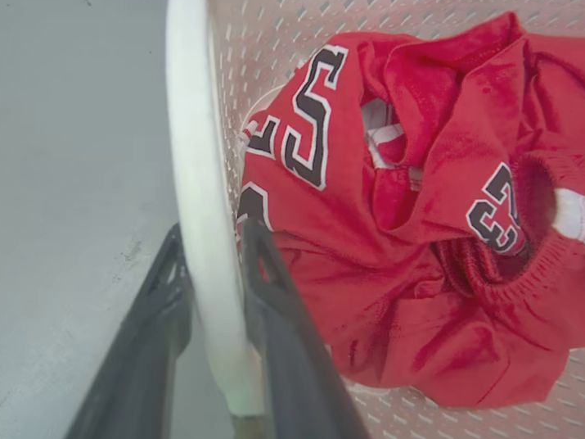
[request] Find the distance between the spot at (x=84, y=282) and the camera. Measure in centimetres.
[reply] 34.9
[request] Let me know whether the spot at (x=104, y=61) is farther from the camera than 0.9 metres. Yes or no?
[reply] no
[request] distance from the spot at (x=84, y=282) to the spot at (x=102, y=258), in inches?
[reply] 1.1
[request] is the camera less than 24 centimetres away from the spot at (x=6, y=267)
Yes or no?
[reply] no
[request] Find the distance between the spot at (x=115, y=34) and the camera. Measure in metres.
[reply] 0.398
